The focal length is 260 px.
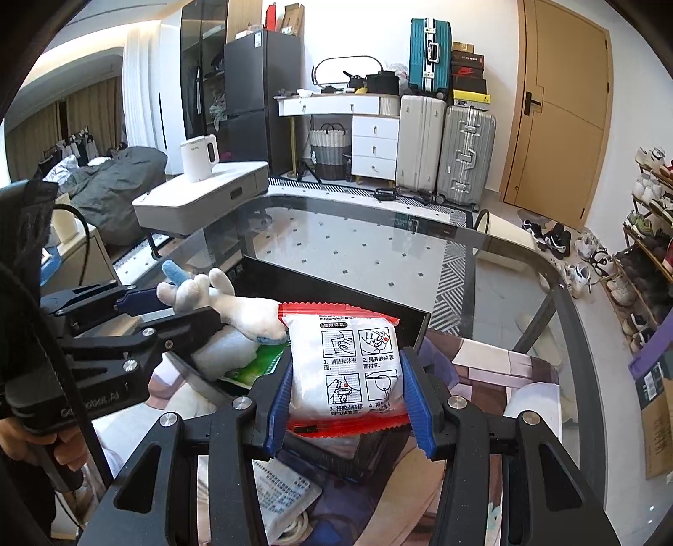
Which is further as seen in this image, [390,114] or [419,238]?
[390,114]

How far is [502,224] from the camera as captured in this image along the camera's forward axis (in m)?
0.987

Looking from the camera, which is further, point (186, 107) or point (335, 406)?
point (186, 107)

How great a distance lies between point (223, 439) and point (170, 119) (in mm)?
3487

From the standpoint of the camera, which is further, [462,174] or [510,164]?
[510,164]

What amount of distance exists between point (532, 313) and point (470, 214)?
5.071ft

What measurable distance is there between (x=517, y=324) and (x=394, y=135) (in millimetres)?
1703

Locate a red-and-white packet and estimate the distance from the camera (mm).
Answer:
(349, 365), 104 mm

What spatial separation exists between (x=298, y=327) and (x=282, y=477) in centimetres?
11.1

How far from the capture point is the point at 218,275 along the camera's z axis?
14.9 cm

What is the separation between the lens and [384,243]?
424 mm

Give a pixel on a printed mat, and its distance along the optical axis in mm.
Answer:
(504, 369), 224 mm

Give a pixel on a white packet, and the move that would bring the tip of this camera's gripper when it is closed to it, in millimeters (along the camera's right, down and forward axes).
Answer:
[282, 495], offset (-44, 94, -8)

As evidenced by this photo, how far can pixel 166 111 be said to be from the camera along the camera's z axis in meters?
1.904

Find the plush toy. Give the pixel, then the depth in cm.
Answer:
(235,306), 15.0 cm

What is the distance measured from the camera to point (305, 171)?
2178mm

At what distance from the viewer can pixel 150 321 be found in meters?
0.110

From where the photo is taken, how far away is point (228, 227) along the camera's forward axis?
1.507 ft

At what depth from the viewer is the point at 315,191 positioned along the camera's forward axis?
179.9 cm

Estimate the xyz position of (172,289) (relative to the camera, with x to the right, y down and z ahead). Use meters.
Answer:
(-0.118, -0.001, 0.143)

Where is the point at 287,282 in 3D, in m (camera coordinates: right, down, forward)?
(-0.054, -0.008, 0.223)
